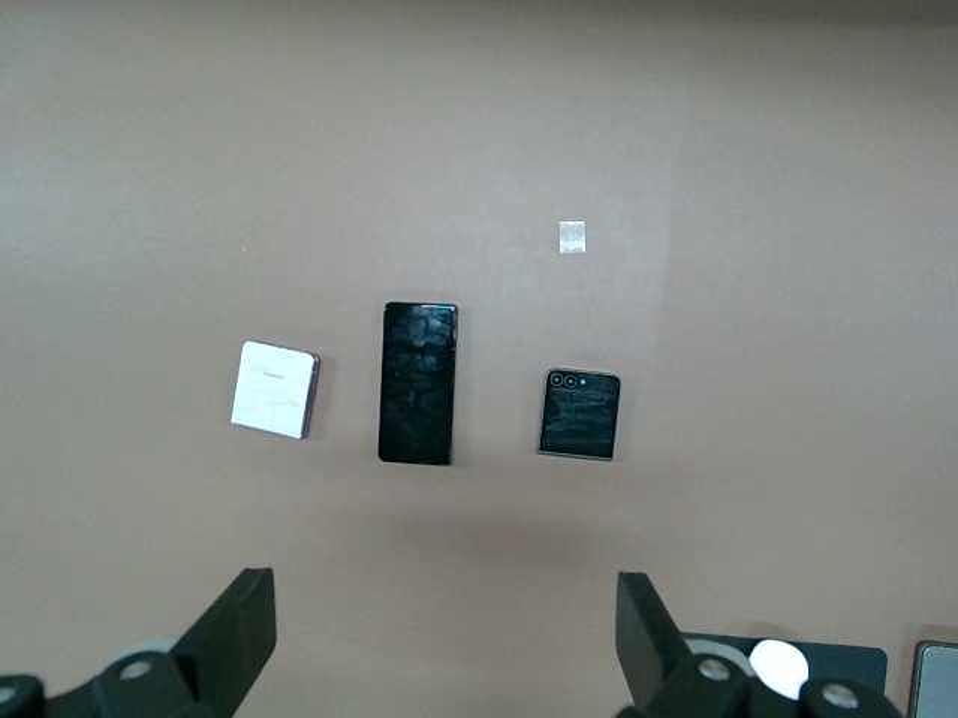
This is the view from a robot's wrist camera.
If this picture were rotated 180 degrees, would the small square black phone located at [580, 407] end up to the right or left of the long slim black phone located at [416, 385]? left
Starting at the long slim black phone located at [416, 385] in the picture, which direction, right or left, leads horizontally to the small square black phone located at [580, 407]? right
